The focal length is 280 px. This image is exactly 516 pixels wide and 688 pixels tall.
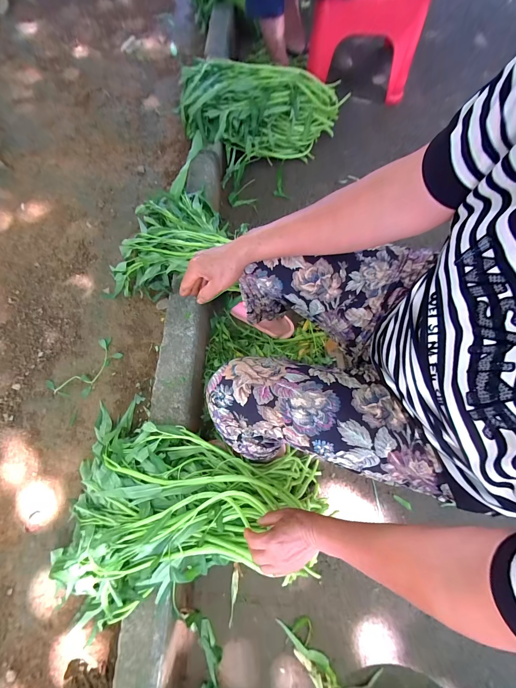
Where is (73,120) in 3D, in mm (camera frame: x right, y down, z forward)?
(-734, -887, 1096)

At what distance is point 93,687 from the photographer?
0.59 meters

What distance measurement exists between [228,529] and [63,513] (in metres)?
0.47

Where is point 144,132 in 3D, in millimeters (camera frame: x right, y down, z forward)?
(-428, -799, 1039)

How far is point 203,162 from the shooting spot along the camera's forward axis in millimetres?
872

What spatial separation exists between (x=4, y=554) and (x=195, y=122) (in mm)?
1301

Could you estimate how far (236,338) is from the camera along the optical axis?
32.21 inches

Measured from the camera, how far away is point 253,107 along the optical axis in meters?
0.90

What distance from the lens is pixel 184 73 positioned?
905mm

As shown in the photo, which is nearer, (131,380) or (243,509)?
(243,509)

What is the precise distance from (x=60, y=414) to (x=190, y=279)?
25.50 inches

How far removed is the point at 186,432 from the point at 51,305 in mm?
657

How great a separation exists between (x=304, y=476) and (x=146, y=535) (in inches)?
14.62

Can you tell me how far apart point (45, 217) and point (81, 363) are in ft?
1.89

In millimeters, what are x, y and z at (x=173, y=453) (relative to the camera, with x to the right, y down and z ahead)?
(-180, 232, 586)

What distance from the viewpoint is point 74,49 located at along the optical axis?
1188 millimetres

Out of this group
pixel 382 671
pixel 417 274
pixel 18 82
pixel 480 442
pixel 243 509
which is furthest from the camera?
pixel 18 82

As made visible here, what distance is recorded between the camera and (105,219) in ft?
3.12

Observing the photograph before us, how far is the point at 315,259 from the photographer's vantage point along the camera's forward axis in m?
0.40

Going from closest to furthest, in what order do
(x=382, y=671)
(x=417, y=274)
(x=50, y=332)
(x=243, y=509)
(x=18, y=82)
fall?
(x=417, y=274) < (x=243, y=509) < (x=382, y=671) < (x=50, y=332) < (x=18, y=82)

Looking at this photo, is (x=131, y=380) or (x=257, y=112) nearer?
(x=131, y=380)

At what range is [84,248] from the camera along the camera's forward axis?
93.5 cm

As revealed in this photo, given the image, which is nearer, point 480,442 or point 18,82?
point 480,442
